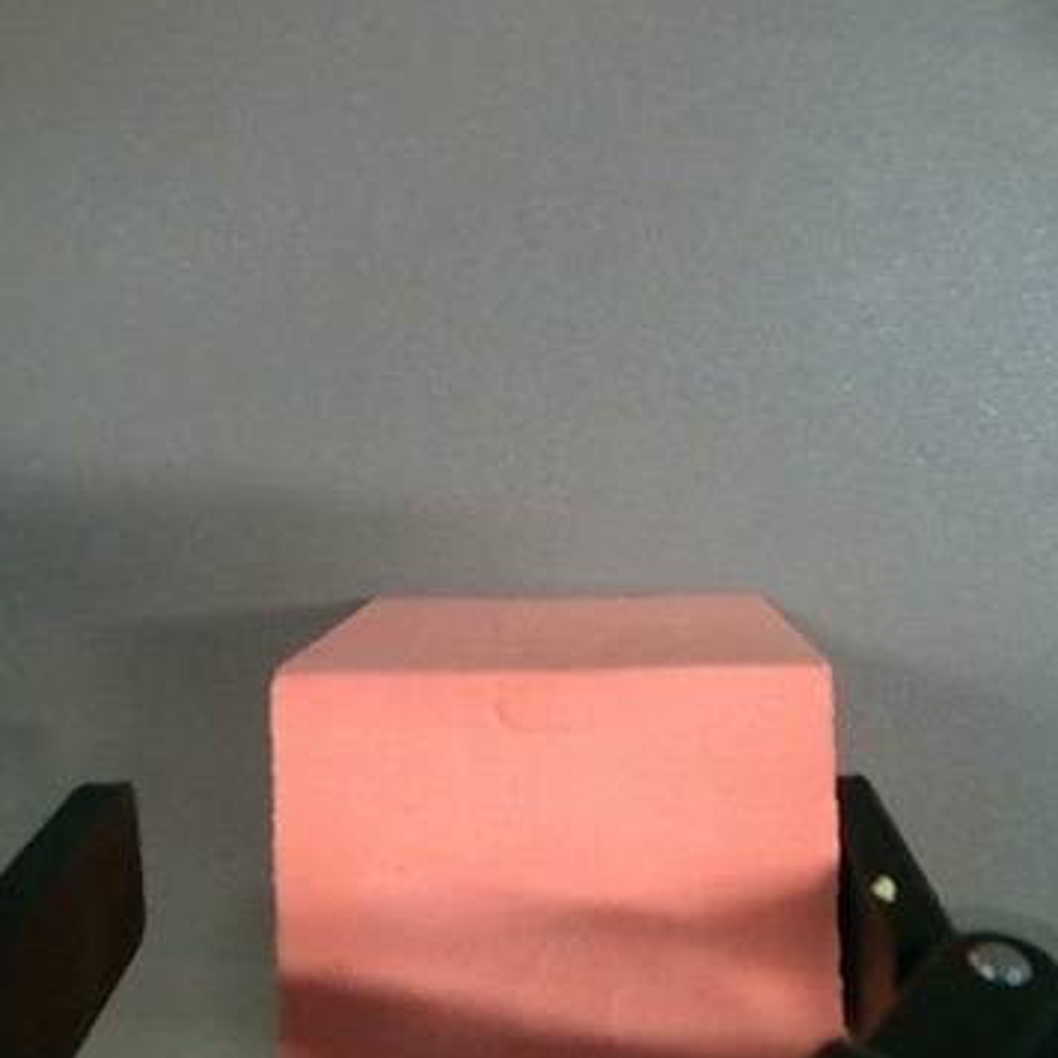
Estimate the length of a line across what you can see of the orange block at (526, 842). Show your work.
Real size ≈ 6.0 cm
Edges: (276, 845), (837, 839)
Apparent size = sqrt((837 - 276)^2 + (845 - 839)^2) = 561 px
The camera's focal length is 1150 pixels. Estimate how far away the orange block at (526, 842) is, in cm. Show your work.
Depth = focal length * real size / apparent size = 1150 * 6.0 / 561 = 12.3 cm
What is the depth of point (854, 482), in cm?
18.5
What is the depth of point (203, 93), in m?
0.192
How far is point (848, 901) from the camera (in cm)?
12.5
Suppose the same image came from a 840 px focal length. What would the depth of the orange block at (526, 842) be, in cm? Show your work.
Depth = focal length * real size / apparent size = 840 * 6.0 / 561 = 9.0 cm
